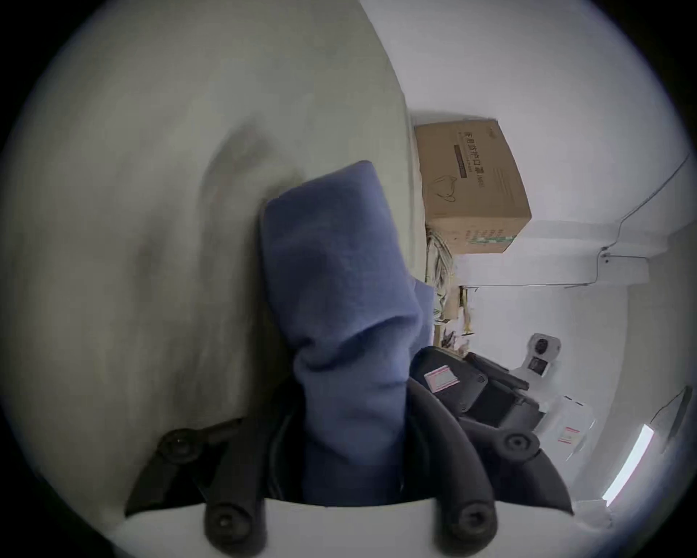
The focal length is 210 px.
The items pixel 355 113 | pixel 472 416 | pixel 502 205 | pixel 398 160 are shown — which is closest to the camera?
pixel 472 416

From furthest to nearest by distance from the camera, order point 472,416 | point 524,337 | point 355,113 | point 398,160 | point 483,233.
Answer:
point 524,337 → point 483,233 → point 398,160 → point 355,113 → point 472,416

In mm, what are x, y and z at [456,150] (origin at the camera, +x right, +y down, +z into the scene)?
(525, -632, 788)

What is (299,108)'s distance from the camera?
0.08 m

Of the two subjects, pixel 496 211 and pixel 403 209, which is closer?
pixel 403 209

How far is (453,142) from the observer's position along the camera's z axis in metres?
0.80

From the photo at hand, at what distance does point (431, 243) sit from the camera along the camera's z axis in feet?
2.57

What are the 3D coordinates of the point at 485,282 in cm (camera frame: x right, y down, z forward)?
(134.9, 2.0, 176.0)

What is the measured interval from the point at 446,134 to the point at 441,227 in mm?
526

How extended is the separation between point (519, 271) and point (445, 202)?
4.976ft

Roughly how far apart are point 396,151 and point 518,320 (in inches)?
96.21

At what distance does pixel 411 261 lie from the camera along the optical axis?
0.36m

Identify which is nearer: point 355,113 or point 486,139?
point 355,113

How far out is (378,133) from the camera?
0.22 m

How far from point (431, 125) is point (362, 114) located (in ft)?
3.49

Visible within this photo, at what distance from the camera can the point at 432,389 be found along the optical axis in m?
0.13

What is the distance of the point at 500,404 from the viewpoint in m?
0.11

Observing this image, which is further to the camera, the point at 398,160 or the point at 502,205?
the point at 502,205

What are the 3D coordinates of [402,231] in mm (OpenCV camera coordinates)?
(82, -74, 305)

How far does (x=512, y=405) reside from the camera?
99 millimetres

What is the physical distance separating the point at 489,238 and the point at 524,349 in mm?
1836

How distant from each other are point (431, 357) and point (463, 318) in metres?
2.21

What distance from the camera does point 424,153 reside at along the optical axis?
855mm
